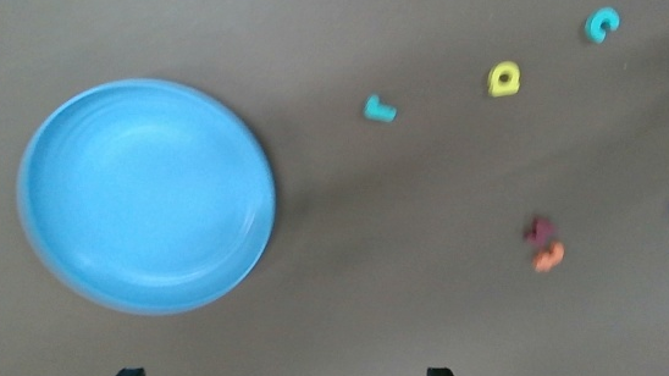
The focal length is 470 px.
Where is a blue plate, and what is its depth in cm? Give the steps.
Pixel: (147, 194)
Endpoints: (17, 196), (274, 196)
Size in the image = 274 - 17 = 257 px
Actual size ≈ 19.9 cm
Depth = focal length * actual size / size in the image = 470 * 19.9 / 257 = 36.4 cm
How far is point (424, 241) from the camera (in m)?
0.447
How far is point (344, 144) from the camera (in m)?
0.410
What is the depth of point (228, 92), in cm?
38.6
